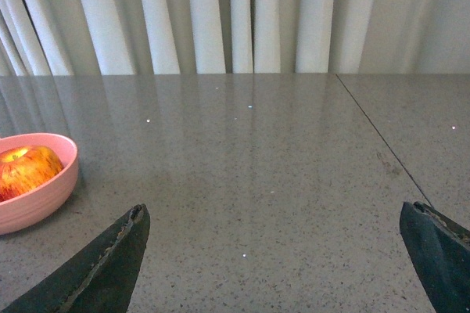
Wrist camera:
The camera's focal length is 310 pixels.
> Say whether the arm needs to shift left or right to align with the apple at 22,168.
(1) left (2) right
1
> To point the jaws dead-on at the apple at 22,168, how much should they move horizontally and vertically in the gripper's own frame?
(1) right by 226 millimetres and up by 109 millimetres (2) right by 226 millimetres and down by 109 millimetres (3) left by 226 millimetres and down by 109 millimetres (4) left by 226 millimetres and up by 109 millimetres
3
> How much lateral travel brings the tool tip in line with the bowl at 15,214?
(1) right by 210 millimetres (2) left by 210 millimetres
2
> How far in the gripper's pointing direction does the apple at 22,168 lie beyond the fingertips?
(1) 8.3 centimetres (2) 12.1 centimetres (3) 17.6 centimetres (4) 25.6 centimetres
3
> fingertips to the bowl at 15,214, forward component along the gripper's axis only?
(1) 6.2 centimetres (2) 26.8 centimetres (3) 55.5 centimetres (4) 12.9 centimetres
4
